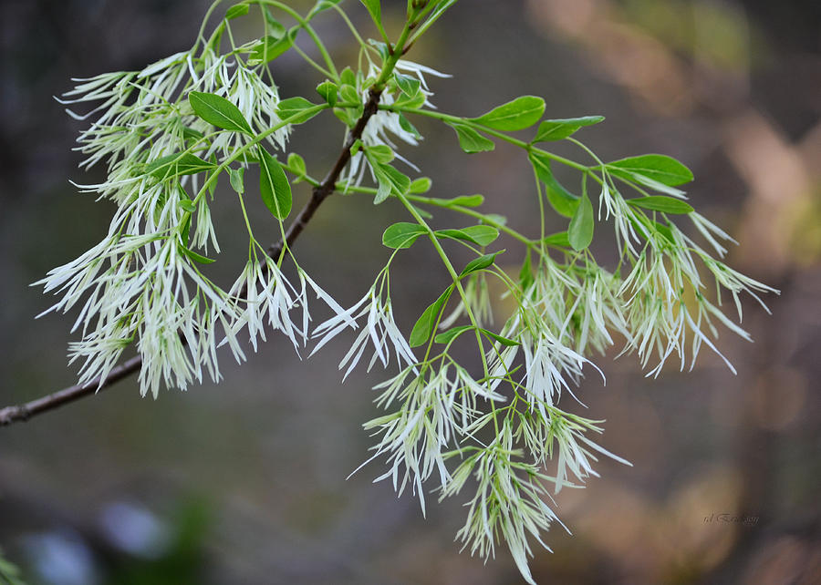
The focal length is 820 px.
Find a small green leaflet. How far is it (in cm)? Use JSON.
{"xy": [652, 169], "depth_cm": 29.0}
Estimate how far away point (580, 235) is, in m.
0.279
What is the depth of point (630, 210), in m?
0.283
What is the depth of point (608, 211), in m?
0.284
